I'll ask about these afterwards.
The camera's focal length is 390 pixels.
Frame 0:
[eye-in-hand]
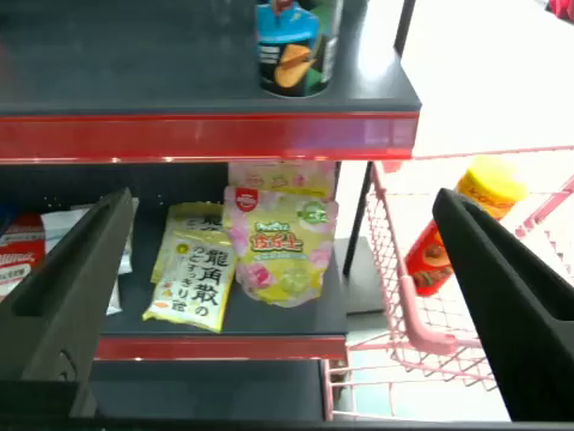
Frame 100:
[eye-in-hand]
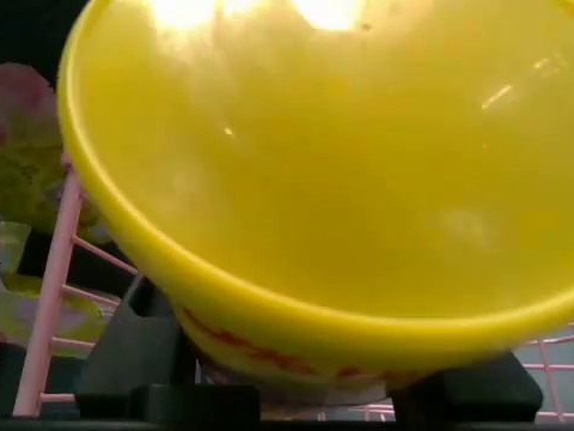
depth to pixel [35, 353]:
128 mm
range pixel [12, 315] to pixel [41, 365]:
157 mm
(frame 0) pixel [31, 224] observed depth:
742 mm
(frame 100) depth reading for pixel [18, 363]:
354 mm
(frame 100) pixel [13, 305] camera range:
227 mm
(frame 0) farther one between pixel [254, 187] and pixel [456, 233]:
pixel [254, 187]
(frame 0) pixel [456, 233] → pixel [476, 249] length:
11 mm
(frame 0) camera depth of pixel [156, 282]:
681 mm
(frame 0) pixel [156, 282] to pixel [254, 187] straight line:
249 mm
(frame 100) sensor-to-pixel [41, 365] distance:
128 mm
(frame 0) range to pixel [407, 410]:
1081 mm
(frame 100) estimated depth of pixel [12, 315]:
247 mm
